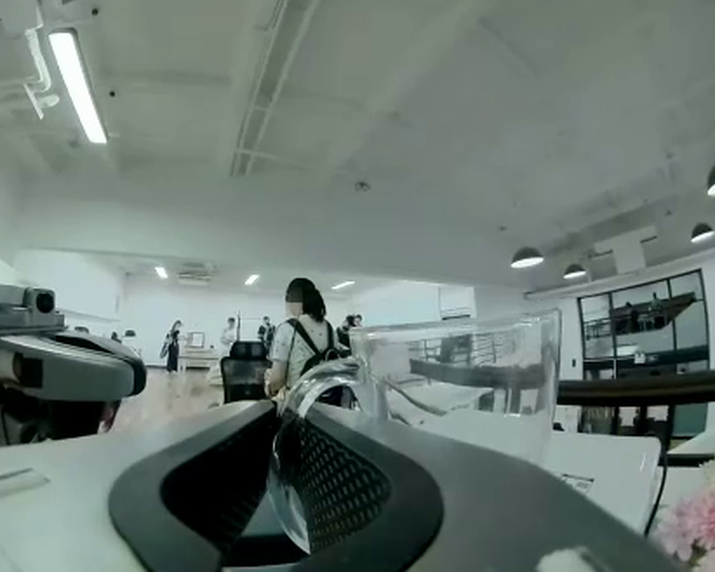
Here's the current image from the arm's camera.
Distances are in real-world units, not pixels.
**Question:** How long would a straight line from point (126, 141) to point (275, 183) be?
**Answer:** 2.06 metres

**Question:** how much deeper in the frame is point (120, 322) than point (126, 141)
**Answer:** 1.79 metres

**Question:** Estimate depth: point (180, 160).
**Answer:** 2.68 metres

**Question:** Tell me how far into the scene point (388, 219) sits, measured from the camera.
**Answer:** 4.35 metres

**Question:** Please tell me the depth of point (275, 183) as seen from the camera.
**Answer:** 3.42 metres

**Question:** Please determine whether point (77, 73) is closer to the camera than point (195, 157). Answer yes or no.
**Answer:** yes

